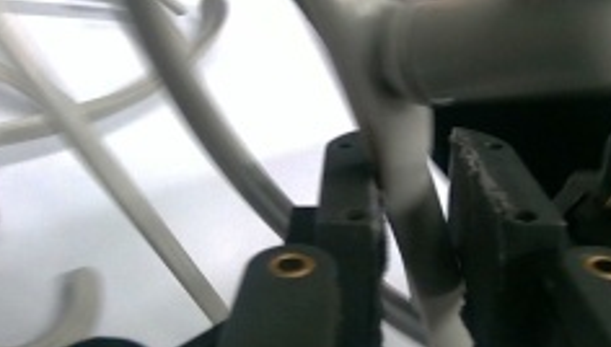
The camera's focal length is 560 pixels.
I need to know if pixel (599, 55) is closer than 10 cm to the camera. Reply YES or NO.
YES.
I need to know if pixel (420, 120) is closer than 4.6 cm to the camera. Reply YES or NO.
NO.
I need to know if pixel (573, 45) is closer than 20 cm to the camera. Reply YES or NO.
YES.
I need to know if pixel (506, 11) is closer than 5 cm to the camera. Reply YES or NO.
NO.
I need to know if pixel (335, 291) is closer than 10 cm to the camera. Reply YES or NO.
YES.
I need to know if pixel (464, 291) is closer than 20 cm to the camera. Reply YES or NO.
YES.
